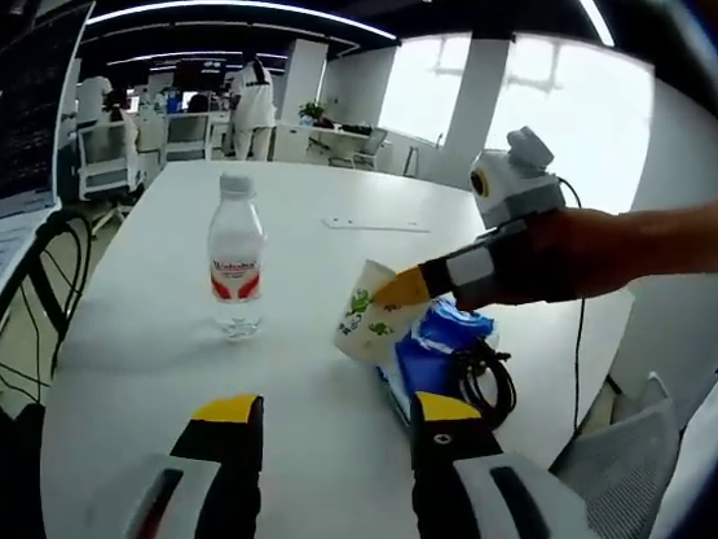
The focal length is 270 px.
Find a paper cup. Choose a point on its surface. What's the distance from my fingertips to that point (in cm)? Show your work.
Where the fingertips would meet: at (331, 383), depth ≈ 12.4 cm
Paper cup: at (370, 328), depth ≈ 22.7 cm
Forward = object depth - fingertip depth = 22.7 - 12.4 = 10.3 cm
Right of the fingertips ≈ 3.1 cm
Down from the fingertips ≈ -0.8 cm
Straight-line distance = √(forward² + right² + down²) = √(10.3² + 3.1² + (-0.8)²) = 10.8 cm
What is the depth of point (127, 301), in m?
0.282
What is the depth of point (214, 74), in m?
2.189
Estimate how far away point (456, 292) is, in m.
0.185
